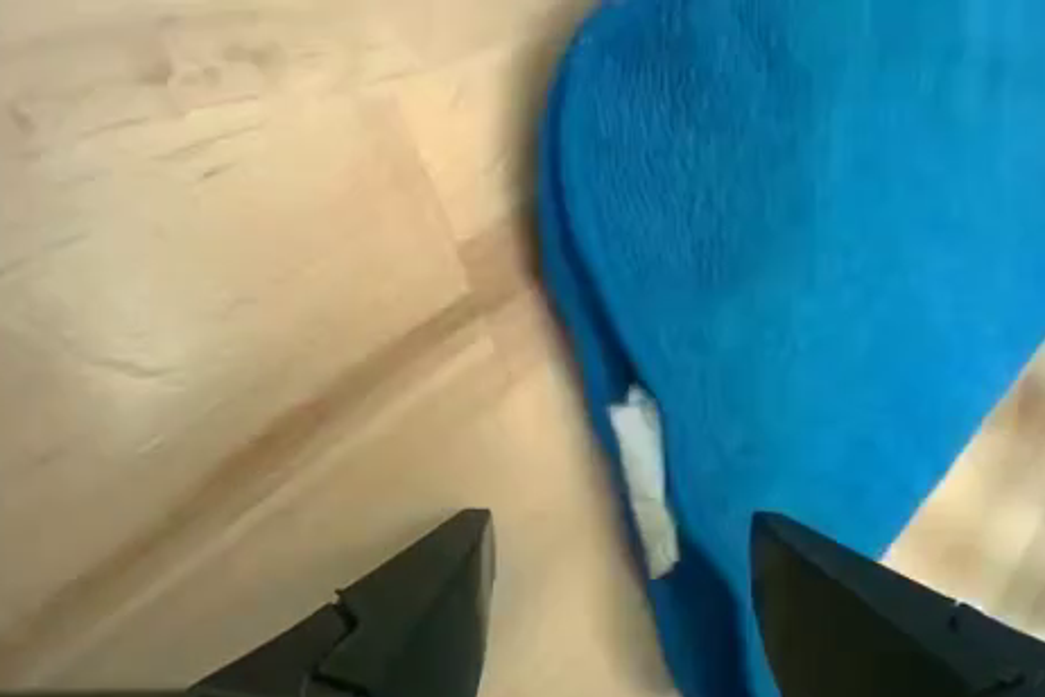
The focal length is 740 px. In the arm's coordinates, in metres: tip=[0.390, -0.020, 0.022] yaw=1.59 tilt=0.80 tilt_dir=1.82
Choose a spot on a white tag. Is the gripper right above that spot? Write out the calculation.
White tag: pixel (643, 476)
Where the gripper would land: (550, 519)
Error right in the image ~ 0.016 m
Error up in the image ~ 0.006 m
Image right, in the arm's axes = (cos(yaw), sin(yaw)) = (cos(1.59), sin(1.59)) = (-0.019, 1.000)
Image up, in the arm's axes = (-sin(yaw), cos(yaw)) = (-1.000, -0.019)
Move = error right * image right + error up * image up = 0.016 * (-0.019, 1.000) + 0.006 * (-1.000, -0.019) = (-0.006, 0.016) m
New position = tip + move = (0.390, -0.020) + (-0.006, 0.016) = (0.384, -0.004) m
Length of the move = sqrt((-0.006)**2 + 0.016**2) = 0.017 m
Lined up (within 0.02 m)? 0.017 < 0.02, so yes
